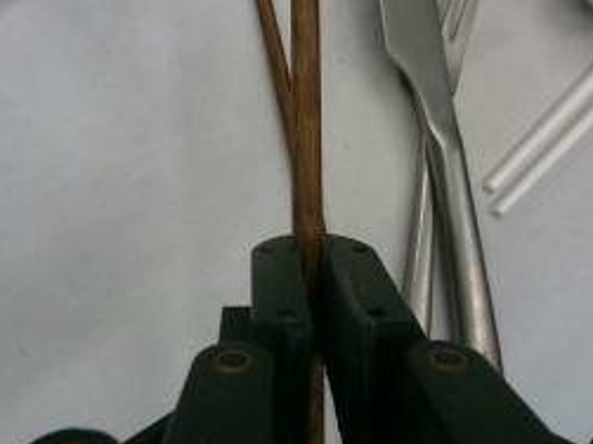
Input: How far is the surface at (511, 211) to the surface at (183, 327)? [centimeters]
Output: Around 12.0 centimeters
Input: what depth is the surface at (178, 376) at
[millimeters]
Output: Around 150 millimeters
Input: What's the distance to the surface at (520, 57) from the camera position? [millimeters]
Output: Around 196 millimeters
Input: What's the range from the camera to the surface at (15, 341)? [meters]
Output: Around 0.140 meters
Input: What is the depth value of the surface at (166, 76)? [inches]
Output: Around 6.4 inches
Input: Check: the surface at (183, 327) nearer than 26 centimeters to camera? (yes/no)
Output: Yes
